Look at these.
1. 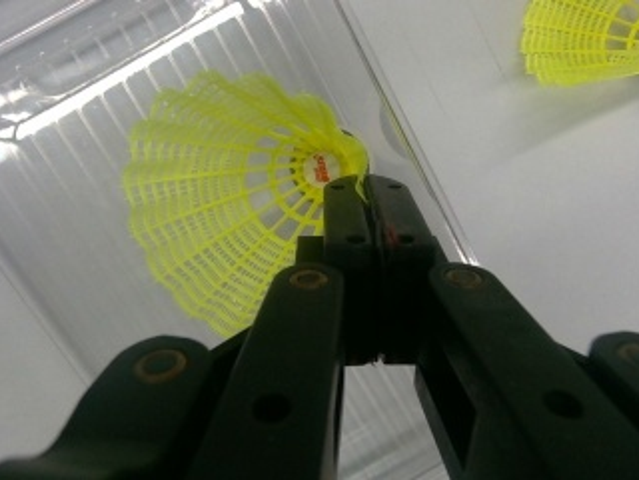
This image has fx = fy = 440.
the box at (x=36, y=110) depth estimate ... 173 mm
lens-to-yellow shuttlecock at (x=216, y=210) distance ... 167 mm
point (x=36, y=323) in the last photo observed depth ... 183 mm
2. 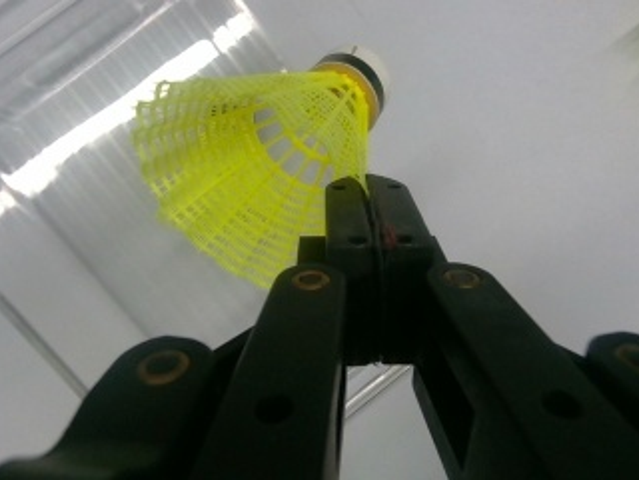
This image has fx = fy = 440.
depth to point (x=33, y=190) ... 251 mm
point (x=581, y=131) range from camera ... 271 mm
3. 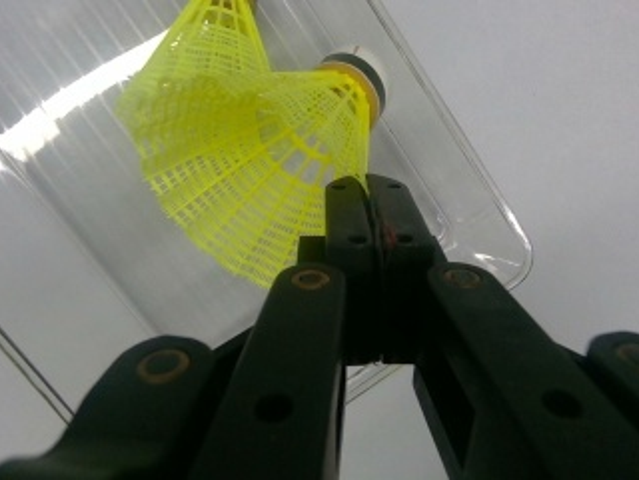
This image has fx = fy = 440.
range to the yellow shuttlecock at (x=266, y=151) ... 151 mm
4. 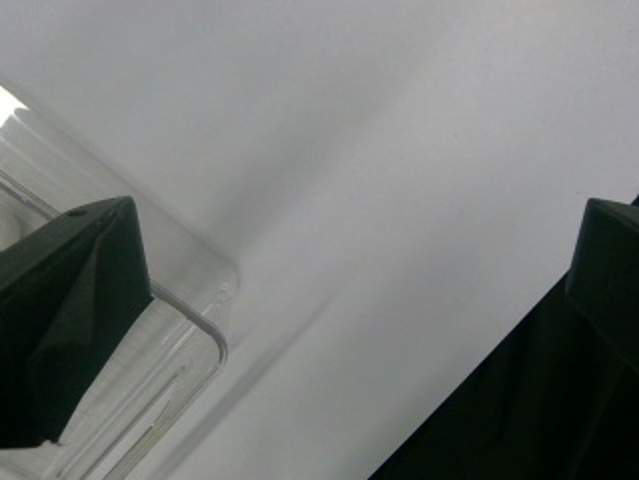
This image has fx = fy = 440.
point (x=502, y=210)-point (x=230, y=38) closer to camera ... point (x=230, y=38)
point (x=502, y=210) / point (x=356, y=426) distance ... 139 mm
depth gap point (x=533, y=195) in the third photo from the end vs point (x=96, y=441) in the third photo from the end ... 223 mm
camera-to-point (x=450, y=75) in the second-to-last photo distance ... 203 mm
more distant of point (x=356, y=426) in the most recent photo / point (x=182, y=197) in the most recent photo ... point (x=356, y=426) in the most recent photo
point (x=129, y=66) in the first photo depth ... 172 mm
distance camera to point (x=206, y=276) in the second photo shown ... 261 mm
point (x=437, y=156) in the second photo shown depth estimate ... 266 mm
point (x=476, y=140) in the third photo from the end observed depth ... 267 mm
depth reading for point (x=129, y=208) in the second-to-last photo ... 207 mm
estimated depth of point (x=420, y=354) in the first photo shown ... 88 mm
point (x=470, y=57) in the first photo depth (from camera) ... 179 mm
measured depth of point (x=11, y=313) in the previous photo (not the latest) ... 212 mm
